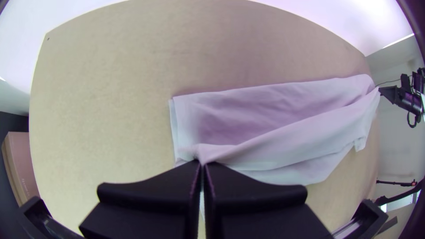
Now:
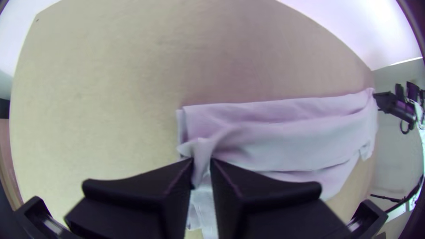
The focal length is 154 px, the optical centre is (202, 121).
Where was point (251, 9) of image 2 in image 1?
[227, 14]
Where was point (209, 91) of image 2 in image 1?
[194, 84]
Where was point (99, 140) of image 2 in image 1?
[111, 129]
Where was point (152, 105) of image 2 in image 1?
[151, 98]
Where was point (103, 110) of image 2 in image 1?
[114, 106]
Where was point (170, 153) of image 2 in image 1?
[167, 134]
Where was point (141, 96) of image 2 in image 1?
[142, 92]
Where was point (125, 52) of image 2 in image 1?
[127, 60]
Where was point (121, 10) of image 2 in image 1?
[121, 28]
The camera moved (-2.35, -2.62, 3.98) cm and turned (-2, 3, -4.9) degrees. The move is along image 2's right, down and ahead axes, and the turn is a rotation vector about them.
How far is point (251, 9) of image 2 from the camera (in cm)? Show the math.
In image 1: (227, 14)
Lens distortion: too large to triangulate
Estimated depth ≈ 17.9 cm
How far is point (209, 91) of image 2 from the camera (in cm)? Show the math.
In image 1: (194, 84)
Lens distortion: small
With the camera's turn undone = (194, 84) rotated by (2, -3, 4.9) degrees = (189, 77)
Parallax in x = 189 − 209 = -20 px
Pixels from centre = 189 − 202 = -13 px
Depth = (focal length × move right − pixels from centre × move ahead) ÷ parallax = (154 × (-2.35) − (-13) × 3.98) ÷ (-20) = (-361.9 − (-51.74)) ÷ (-20) = -310.16 ÷ (-20) = 15.5 cm
